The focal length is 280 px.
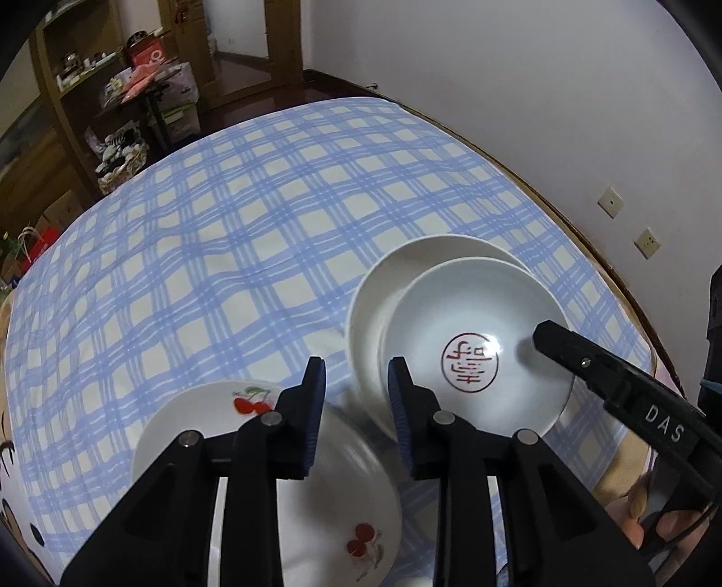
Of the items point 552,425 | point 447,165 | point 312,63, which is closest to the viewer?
point 552,425

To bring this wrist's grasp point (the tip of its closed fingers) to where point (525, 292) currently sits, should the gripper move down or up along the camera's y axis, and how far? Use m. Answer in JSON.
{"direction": "up", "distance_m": 0.036}

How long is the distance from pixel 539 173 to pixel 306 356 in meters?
1.10

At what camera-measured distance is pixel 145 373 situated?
0.19 m

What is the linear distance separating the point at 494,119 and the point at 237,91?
1.66 m

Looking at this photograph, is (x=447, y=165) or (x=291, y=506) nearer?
(x=291, y=506)

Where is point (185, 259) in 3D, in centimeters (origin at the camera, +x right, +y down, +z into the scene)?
(-17.1, -3.4, 23.6)

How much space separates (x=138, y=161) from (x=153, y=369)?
4.056 feet

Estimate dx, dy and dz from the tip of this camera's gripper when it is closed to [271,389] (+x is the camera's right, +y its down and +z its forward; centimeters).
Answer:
(-5.3, 2.5, 3.1)

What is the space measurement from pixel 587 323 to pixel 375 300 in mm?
253

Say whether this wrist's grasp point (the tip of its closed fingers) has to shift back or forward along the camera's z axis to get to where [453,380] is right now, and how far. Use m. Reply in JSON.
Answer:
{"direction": "forward", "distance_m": 0.033}

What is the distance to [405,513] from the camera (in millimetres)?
153

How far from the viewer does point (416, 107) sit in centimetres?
114.8

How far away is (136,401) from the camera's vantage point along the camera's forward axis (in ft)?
0.57

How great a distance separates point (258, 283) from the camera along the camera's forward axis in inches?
8.97

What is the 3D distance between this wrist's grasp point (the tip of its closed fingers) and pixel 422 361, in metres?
0.05

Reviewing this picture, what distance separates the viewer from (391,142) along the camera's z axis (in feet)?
1.15

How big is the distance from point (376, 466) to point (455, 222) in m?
0.24

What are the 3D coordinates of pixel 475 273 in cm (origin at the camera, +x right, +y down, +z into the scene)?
(7.2, -1.2, 15.9)

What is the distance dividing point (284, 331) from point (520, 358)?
17.0 cm

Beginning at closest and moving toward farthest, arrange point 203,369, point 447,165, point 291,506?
point 291,506, point 203,369, point 447,165

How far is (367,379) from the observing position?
14.9 centimetres

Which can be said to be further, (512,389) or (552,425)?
(512,389)

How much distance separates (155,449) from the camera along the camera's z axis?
0.13m

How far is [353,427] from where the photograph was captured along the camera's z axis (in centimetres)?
15.3

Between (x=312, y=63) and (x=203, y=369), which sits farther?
(x=312, y=63)

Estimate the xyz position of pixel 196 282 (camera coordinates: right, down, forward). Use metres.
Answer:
(-0.148, -0.010, 0.224)
